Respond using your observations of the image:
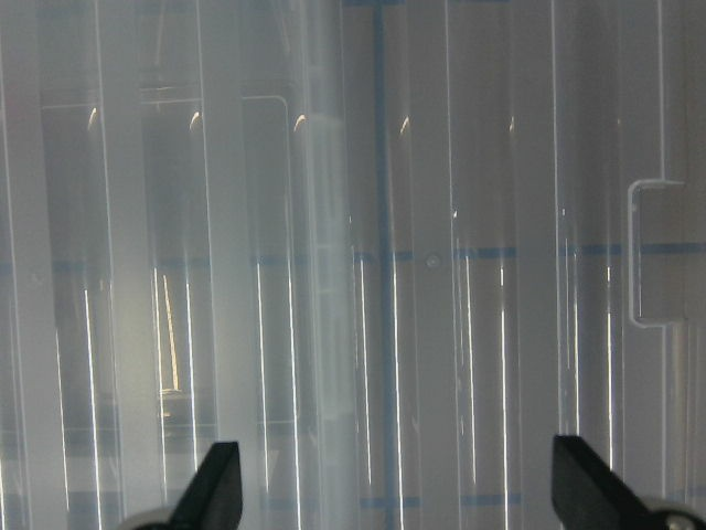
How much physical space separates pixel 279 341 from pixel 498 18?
36.7 centimetres

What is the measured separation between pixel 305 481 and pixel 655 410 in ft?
1.138

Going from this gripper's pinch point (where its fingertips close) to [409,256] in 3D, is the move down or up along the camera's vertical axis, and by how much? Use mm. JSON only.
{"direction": "up", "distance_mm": 65}

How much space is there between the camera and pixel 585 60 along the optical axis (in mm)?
478

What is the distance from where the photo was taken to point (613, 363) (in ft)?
1.609

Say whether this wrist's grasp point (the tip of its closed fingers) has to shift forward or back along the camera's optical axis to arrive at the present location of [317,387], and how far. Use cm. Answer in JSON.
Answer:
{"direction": "forward", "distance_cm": 33.0}

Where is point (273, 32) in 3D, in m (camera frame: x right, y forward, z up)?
(-0.081, 0.474, 0.213)

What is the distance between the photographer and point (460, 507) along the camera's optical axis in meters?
0.495

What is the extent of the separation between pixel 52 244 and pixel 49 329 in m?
0.081

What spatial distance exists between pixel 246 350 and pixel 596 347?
33.5 cm

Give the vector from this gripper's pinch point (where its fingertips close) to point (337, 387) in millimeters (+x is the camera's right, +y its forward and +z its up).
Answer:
(-33, 330, -60)

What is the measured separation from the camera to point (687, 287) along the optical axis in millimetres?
488

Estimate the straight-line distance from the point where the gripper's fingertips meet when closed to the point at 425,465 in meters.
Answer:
0.364

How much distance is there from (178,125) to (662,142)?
0.458 metres

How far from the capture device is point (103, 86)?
47.5cm

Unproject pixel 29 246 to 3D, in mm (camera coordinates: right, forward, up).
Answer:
(-313, 481, 14)

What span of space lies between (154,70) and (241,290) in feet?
0.726

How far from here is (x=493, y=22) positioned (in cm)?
47.6

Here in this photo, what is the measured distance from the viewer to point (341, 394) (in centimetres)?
48.9

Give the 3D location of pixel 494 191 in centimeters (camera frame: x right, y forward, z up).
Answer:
(12.8, 48.3, 6.6)

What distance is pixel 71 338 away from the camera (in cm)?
48.5

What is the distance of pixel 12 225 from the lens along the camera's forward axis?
18.87 inches
